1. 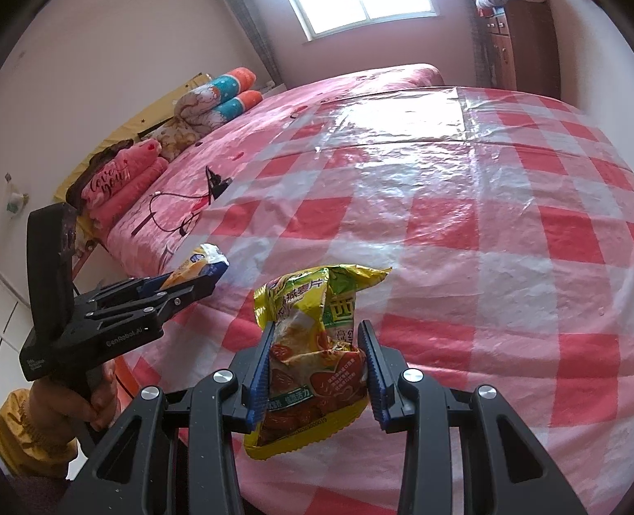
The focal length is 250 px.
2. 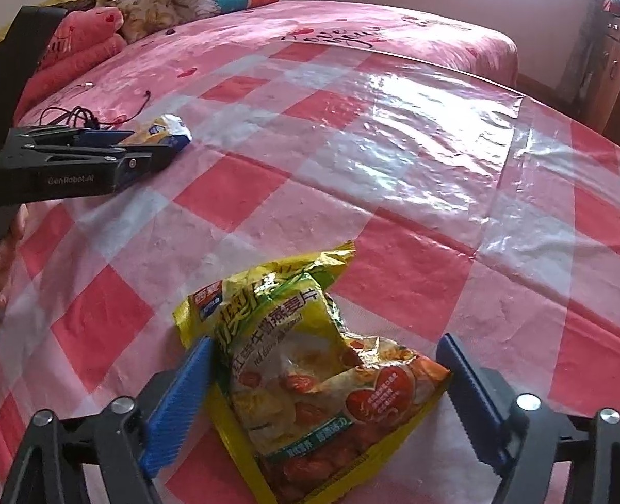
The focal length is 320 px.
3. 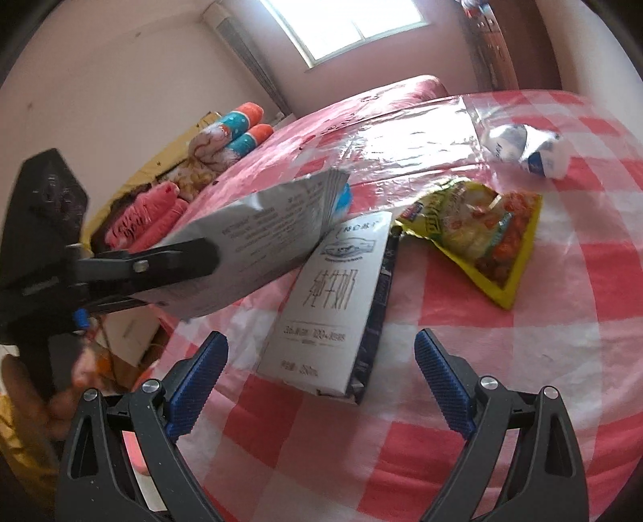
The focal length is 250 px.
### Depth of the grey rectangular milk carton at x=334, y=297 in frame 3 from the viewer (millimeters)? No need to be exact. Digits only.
148

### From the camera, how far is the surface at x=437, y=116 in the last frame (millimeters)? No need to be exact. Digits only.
293

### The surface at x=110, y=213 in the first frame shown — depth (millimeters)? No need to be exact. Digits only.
1180

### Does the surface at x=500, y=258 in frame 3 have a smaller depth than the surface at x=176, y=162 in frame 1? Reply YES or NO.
YES.

